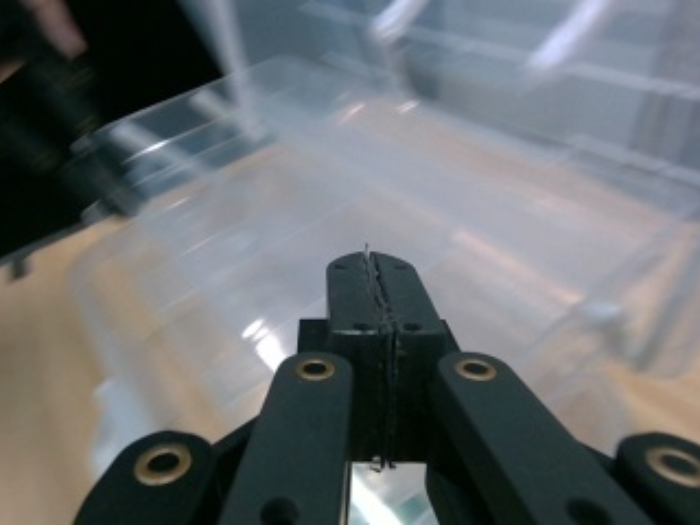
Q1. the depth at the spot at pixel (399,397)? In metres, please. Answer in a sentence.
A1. From where the picture was taken, the spot at pixel (399,397) is about 0.085m away.

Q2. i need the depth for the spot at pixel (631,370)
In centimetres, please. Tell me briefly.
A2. The depth of the spot at pixel (631,370) is 34.1cm.

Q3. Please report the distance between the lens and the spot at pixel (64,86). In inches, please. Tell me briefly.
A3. The depth of the spot at pixel (64,86) is 8.7in.

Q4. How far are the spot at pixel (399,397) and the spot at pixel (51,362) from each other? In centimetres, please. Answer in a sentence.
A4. In the real scene, the spot at pixel (399,397) and the spot at pixel (51,362) are separated by 41.4cm, point to point.

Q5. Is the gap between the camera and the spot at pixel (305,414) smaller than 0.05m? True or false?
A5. False.

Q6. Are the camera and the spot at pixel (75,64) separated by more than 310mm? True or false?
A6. False.

